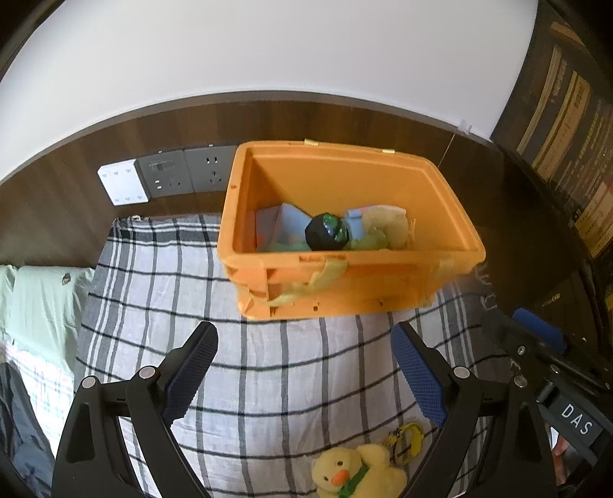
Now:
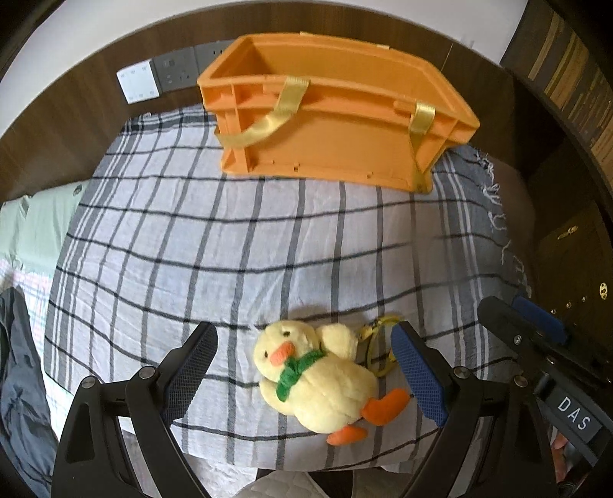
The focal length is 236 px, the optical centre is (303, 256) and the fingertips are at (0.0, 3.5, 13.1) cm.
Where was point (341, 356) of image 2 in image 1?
[380, 467]
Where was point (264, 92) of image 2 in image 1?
[298, 271]
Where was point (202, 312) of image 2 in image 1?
[256, 449]
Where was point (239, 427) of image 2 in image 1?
out of view
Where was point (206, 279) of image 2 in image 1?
[254, 424]
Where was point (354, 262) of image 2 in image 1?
[376, 387]
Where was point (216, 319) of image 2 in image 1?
[271, 454]
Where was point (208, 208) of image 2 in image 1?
[237, 355]
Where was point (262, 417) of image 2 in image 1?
out of view
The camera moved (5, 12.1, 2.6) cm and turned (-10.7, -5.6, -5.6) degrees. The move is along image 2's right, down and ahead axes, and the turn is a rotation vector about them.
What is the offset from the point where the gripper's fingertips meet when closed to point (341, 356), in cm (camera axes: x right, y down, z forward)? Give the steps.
In image 1: (380, 467)
Lens distortion: too large to triangulate
Estimated depth ≈ 17.1 cm
Right of the camera ≈ 3.0 cm
Down from the camera ≈ 7.7 cm
From the fingertips = (right, down, depth) - fingertips = (3.0, 7.7, 17.1) - (0.0, 3.5, 13.1) = (3.0, 4.2, 4.0) cm
Between the fingers? no
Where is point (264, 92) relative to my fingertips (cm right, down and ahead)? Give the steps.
In image 1: (298, 271)
Lens distortion: too large to triangulate
Estimated depth ≈ 16.3 cm
Right of the camera ≈ -3.3 cm
Down from the camera ≈ -14.0 cm
From the fingertips = (right, down, depth) - fingertips = (-3.3, -14.0, 16.3) - (0.0, 3.5, 13.1) = (-3.3, -17.5, 3.2) cm
Between the fingers? no
